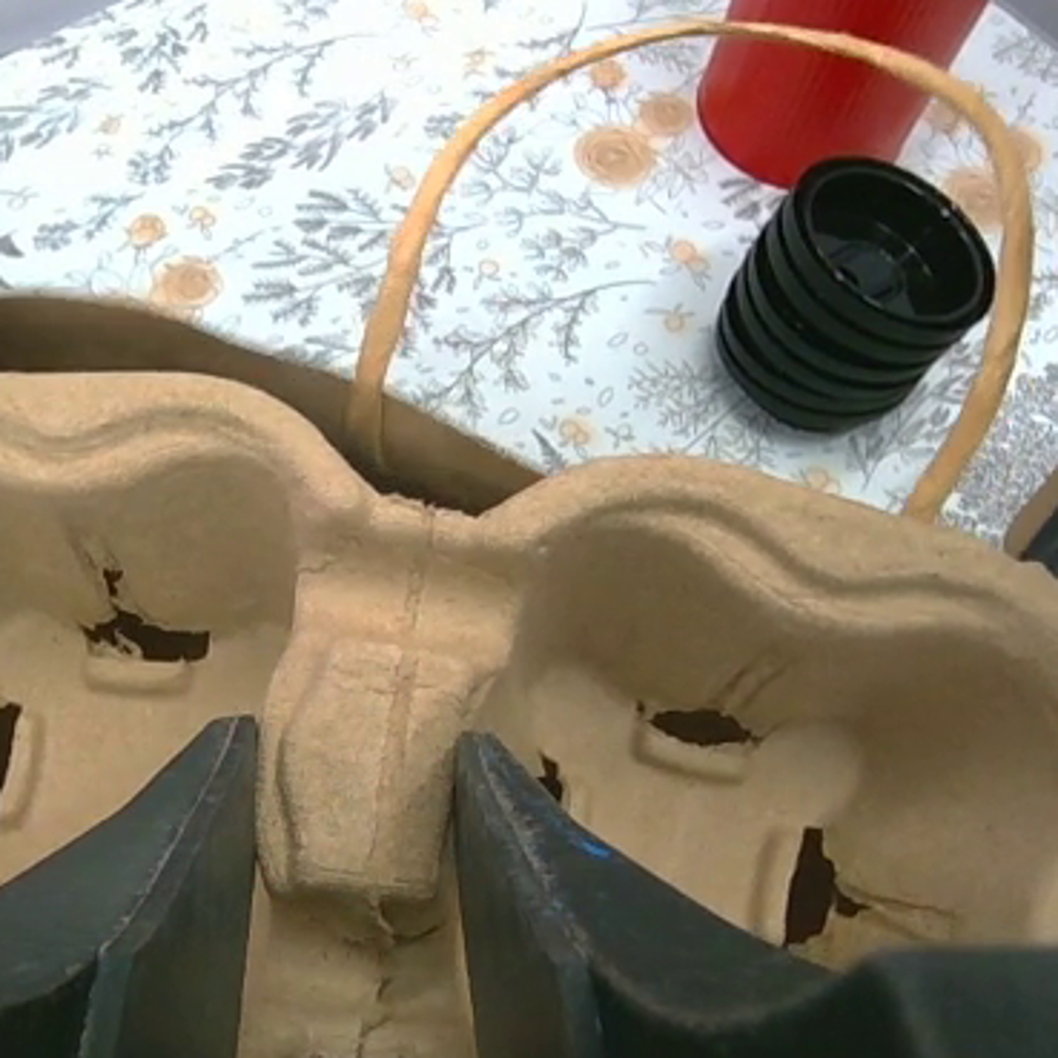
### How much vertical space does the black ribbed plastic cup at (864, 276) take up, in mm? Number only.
90

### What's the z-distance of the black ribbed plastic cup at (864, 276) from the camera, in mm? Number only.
450

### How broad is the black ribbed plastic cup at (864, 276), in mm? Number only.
107

